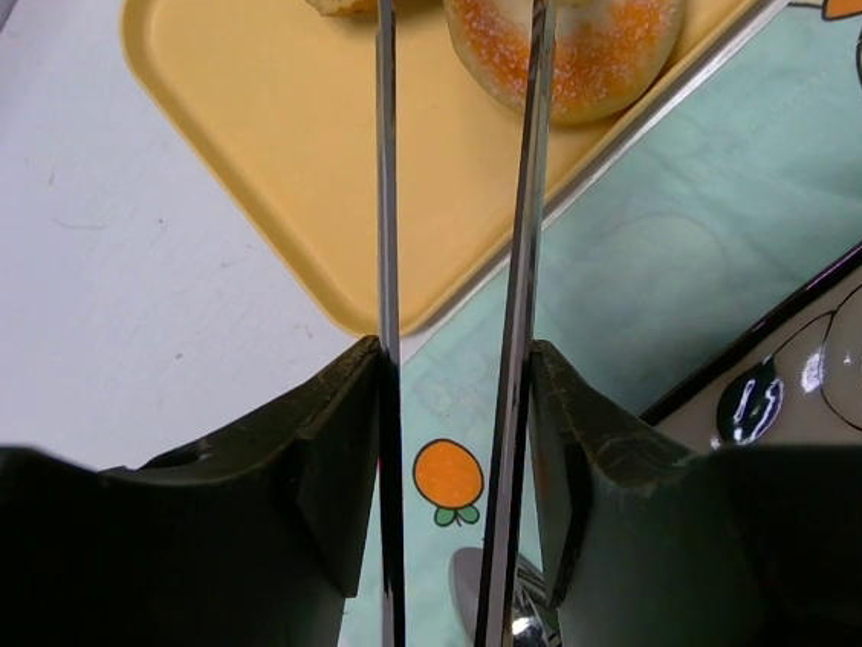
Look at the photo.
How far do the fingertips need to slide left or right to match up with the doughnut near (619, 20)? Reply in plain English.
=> 0.051 metres right, approximately.
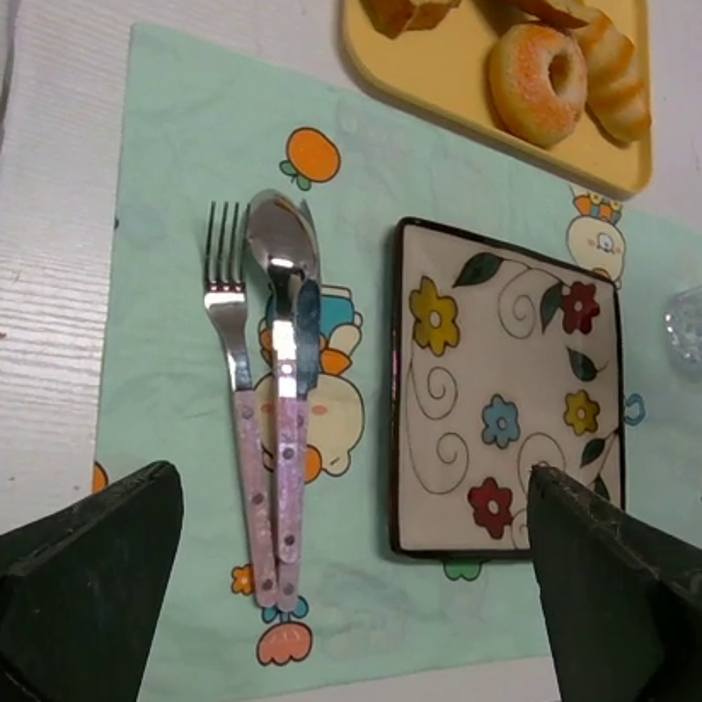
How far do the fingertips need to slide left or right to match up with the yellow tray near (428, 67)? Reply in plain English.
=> 0.039 metres right, approximately.
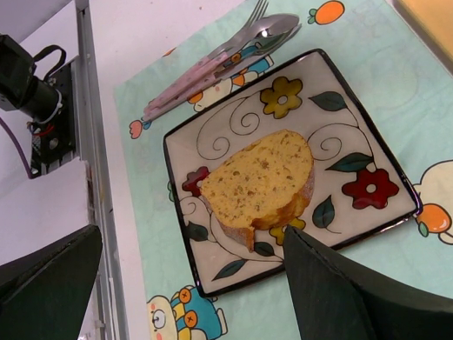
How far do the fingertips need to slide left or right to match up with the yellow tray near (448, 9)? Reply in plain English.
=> 0.239 metres right, approximately.
